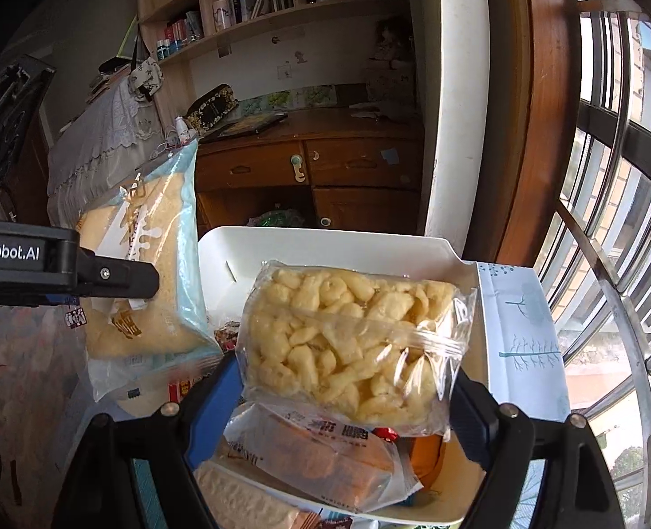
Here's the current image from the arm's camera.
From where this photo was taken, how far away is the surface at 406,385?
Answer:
Approx. 0.087 m.
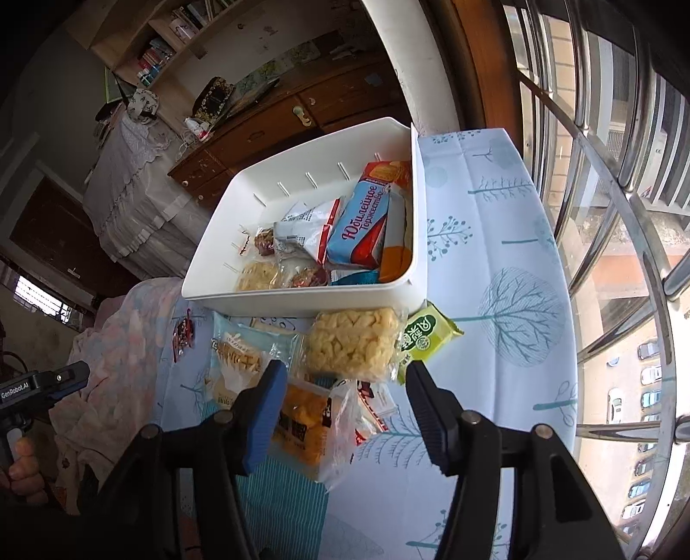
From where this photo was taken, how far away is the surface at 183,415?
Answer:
Approx. 0.344 m.
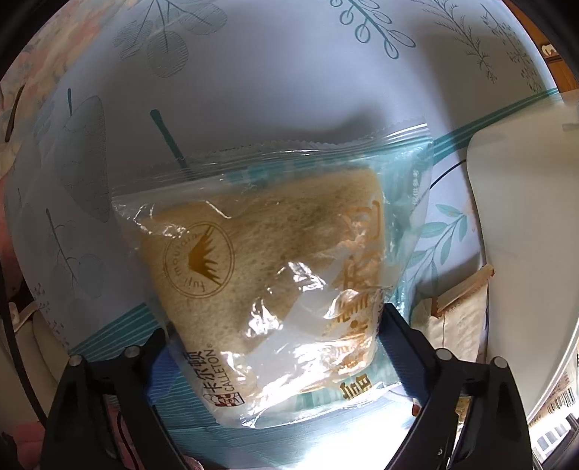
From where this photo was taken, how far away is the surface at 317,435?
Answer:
Approx. 0.200 m.
